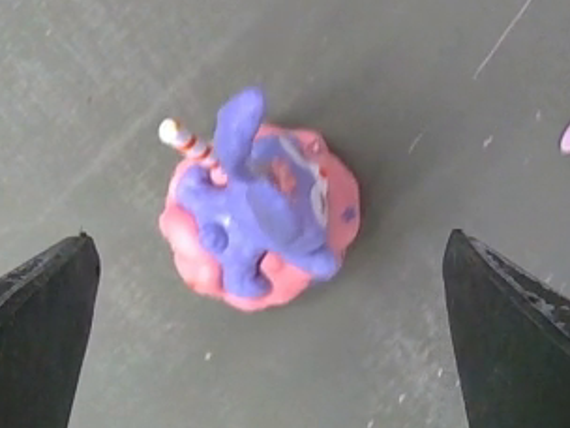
1. How far are pixel <282, 368> and pixel <353, 229> from each other?
(1) 5.9 cm (2) 26.4 cm (3) 16.0 cm (4) 9.7 cm
(1) 5.9 cm
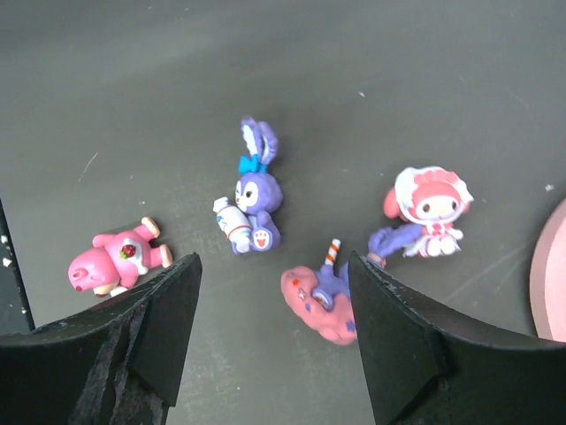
2. How far are pixel <131, 104> and pixel <308, 310> from each other?
(1) 12.0 cm (2) 20.0 cm
(2) 20.0 cm
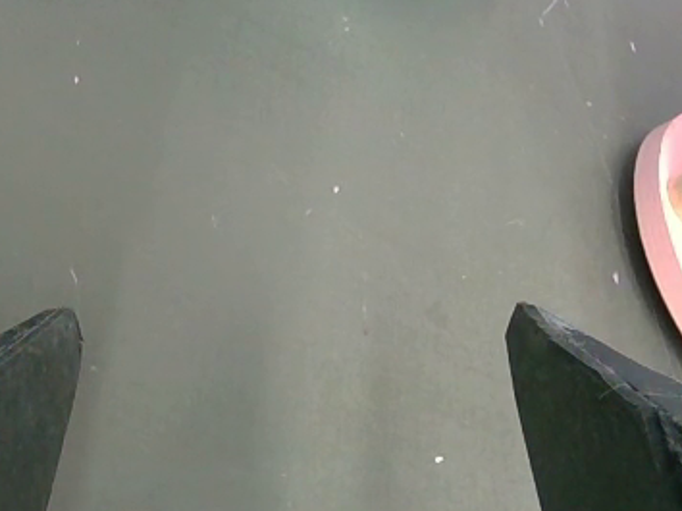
3. How far are pixel <170, 85> and pixel <280, 126> from each other?
(1) 4.6 cm (2) 8.4 cm
(1) 4.6 cm
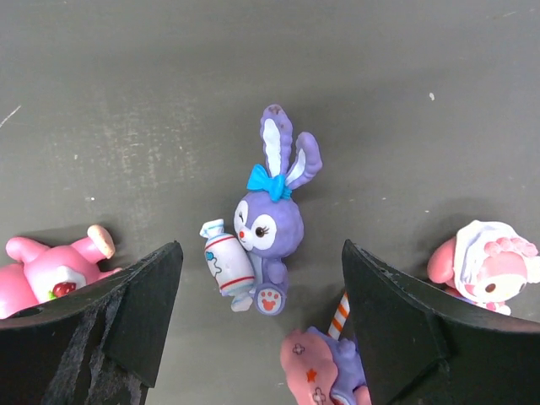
4. How far are pixel <375, 67> and pixel <61, 279> from each other?
(1) 10.9 cm (2) 6.7 cm (3) 17.8 cm (4) 29.1 cm
(3) 17.8 cm
